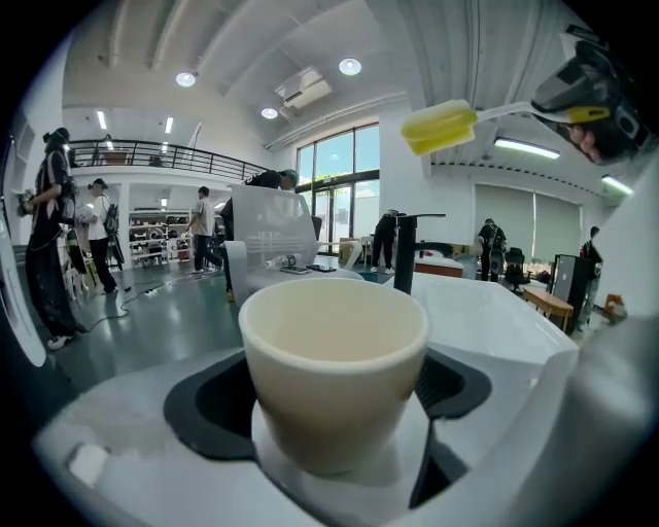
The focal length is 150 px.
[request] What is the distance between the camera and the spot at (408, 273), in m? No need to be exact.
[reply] 0.3
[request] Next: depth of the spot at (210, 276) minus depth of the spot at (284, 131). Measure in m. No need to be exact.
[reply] -2.2
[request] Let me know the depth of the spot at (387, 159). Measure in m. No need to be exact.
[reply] 3.4
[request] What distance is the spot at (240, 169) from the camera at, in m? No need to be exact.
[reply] 4.5
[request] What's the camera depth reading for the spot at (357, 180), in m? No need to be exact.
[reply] 4.3
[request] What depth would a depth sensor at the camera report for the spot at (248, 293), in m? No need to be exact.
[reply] 0.5
